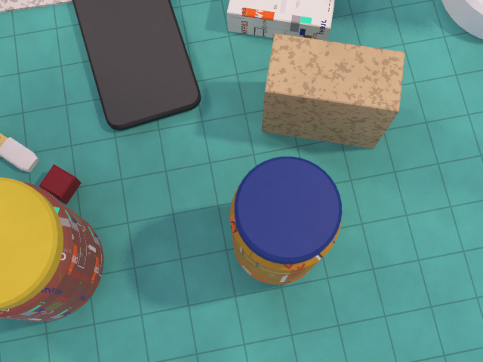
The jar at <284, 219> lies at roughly 31cm from the camera.
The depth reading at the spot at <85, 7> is 46cm.
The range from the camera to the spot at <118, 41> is 45cm.
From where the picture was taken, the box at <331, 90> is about 37cm away.
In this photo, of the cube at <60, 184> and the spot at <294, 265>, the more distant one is the cube at <60, 184>.
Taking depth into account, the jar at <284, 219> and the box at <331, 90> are 10cm apart.
